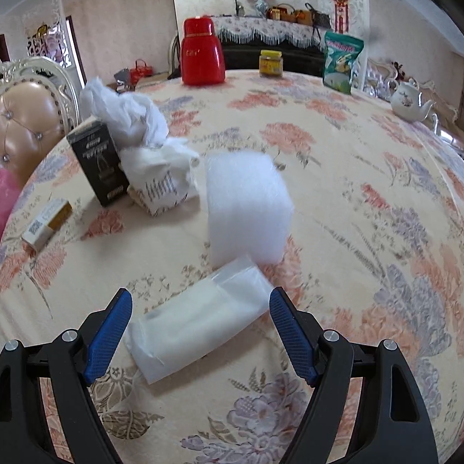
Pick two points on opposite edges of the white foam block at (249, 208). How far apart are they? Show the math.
Physical span ≈ 5.1 cm
Opposite edges: (208, 210), (293, 206)
Span in the image = √((293 − 208)² + (210 − 206)²) = 85 px
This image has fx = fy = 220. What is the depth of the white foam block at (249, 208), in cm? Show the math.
Distance from the camera = focal length × physical span / span in the image = 220 × 5.1 / 85 = 13.2 cm
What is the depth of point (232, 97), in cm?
44.2
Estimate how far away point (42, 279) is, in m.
0.170
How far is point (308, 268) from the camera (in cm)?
15.8
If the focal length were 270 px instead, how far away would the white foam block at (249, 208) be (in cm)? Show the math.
Distance from the camera = focal length × physical span / span in the image = 270 × 5.1 / 85 = 16.2 cm
